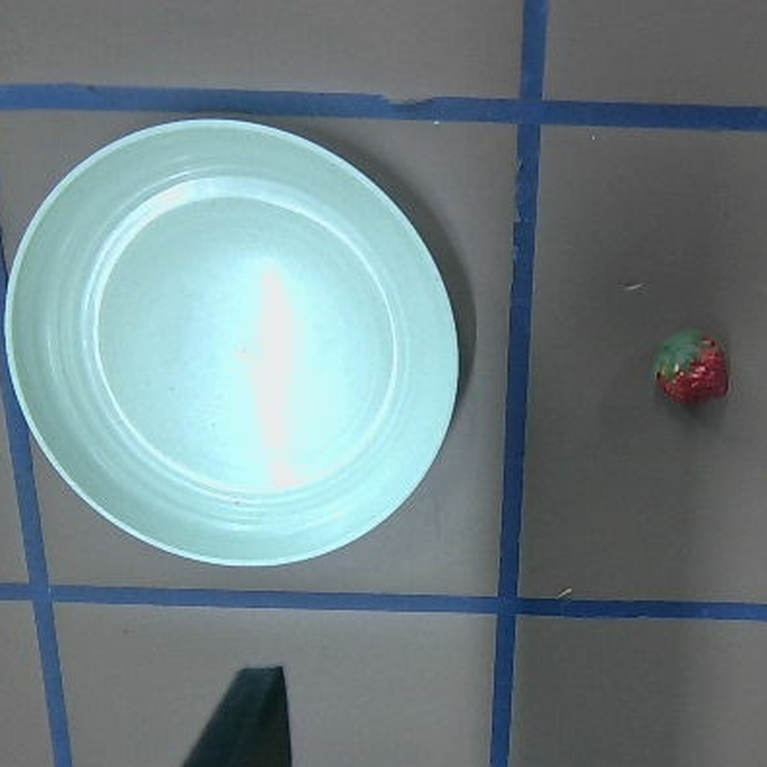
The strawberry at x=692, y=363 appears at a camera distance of 40.1 centimeters.
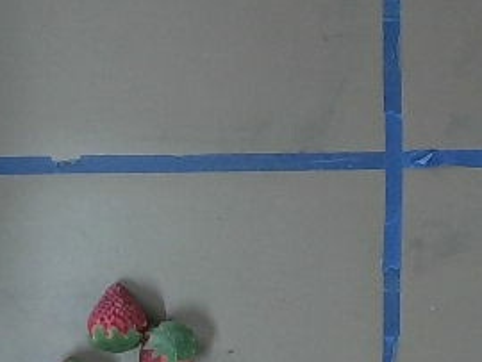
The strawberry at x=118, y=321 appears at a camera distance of 44.5 centimeters.
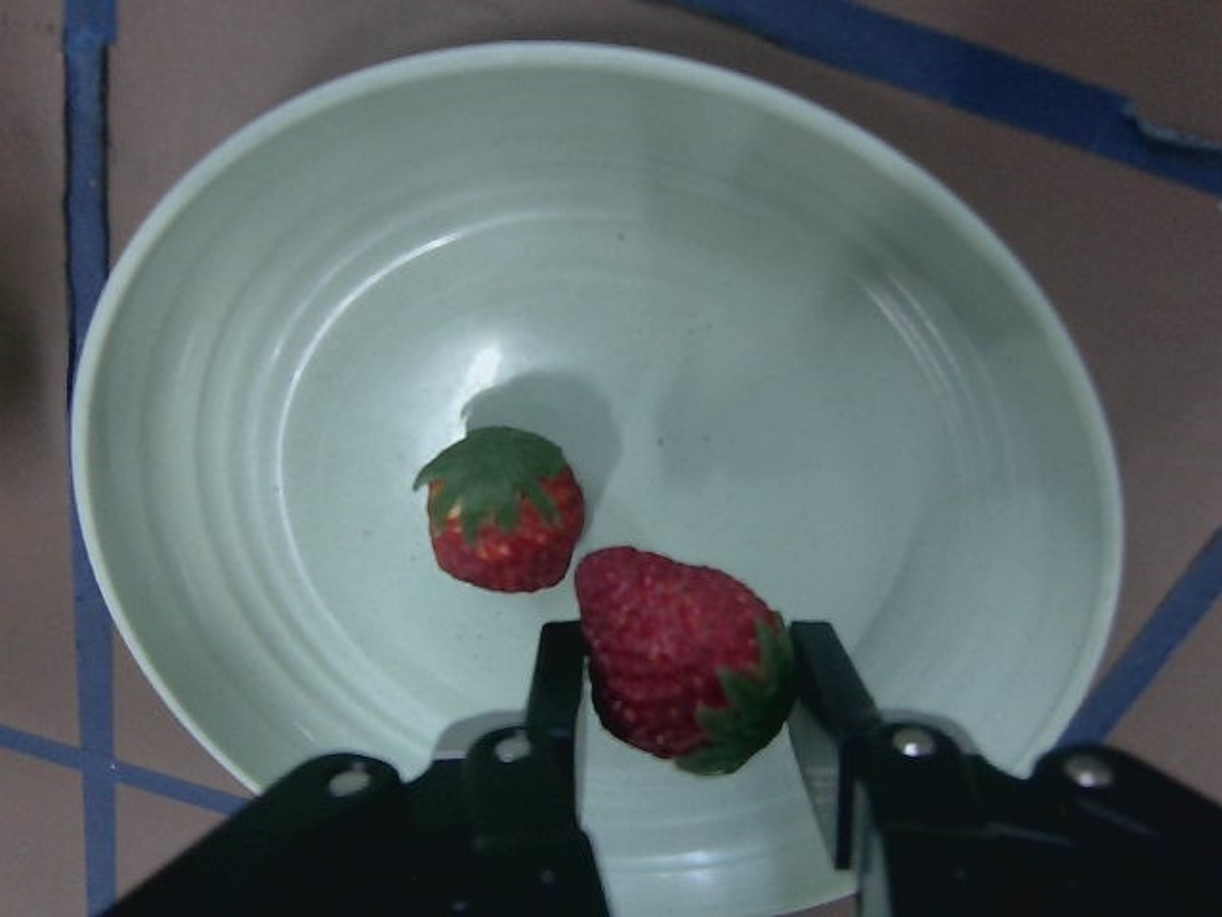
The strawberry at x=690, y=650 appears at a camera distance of 13.8 centimeters.
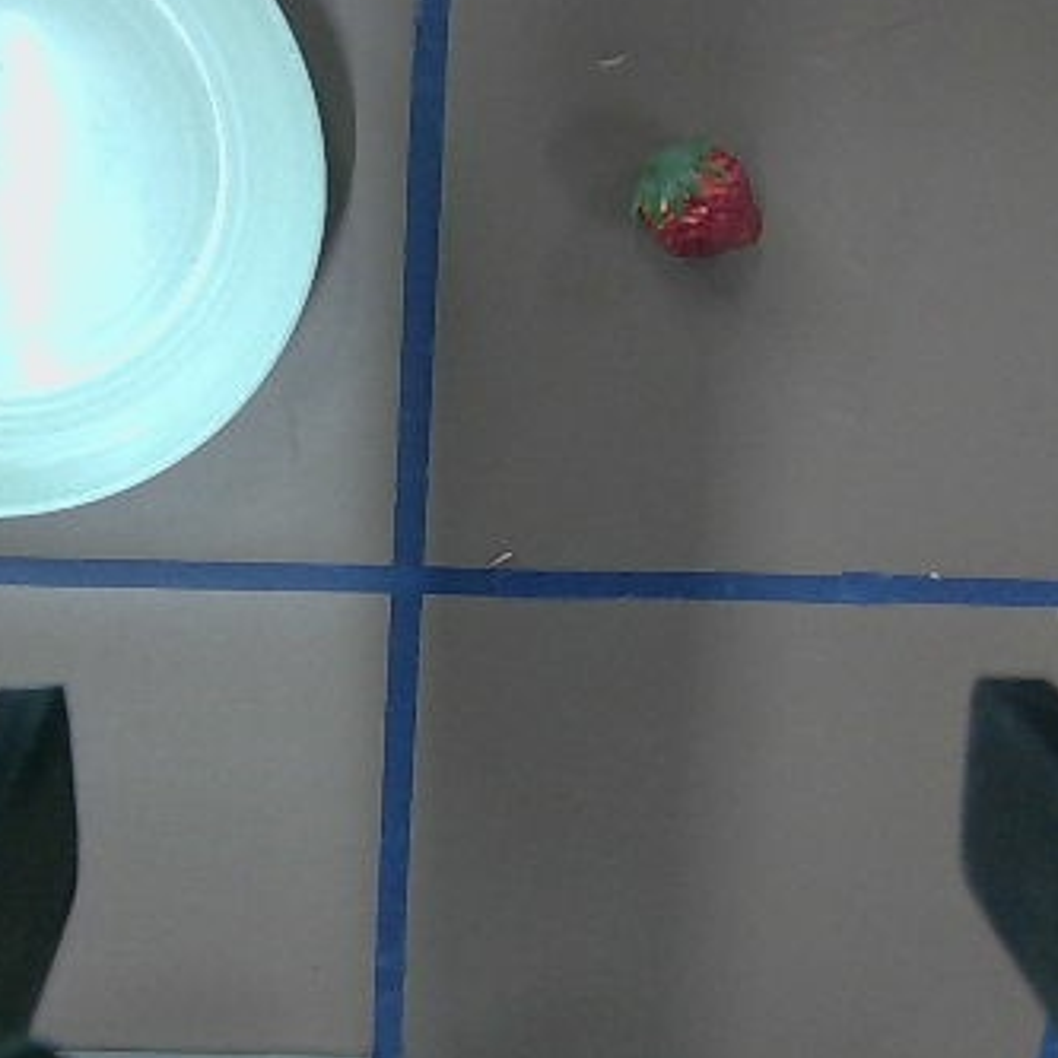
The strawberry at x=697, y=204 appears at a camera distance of 40.6 centimeters.
